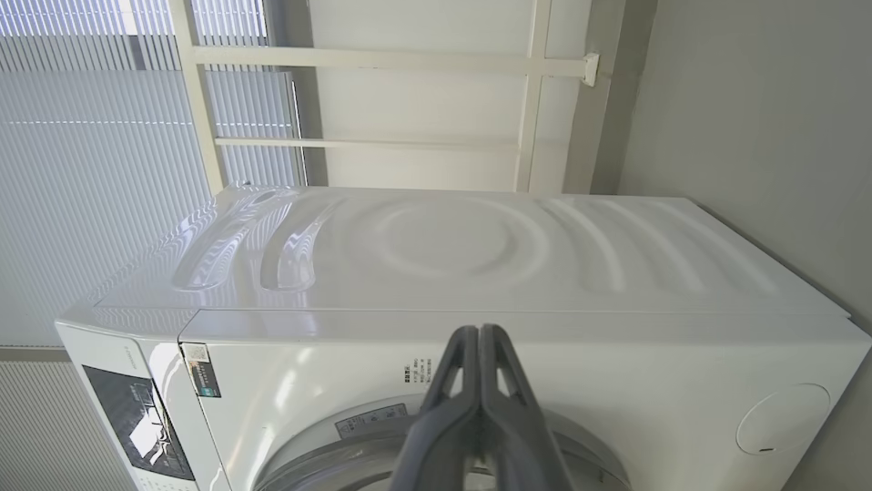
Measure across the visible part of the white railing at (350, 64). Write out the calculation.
Physical size ≈ 87.1 cm
Endpoints: (182, 66), (597, 62)
Size in pixels = sqrt((597 - 182)^2 + (66 - 62)^2) = 415 px
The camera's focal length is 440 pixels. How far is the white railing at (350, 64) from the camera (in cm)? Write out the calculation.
Depth = focal length * physical size / size in pixels = 440 * 87.1 / 415 = 92.3 cm
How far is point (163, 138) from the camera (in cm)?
104.9
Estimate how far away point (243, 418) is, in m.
0.424
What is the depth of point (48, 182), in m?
1.080
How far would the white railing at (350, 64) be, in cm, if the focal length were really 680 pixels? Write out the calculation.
Depth = focal length * physical size / size in pixels = 680 * 87.1 / 415 = 142.7 cm
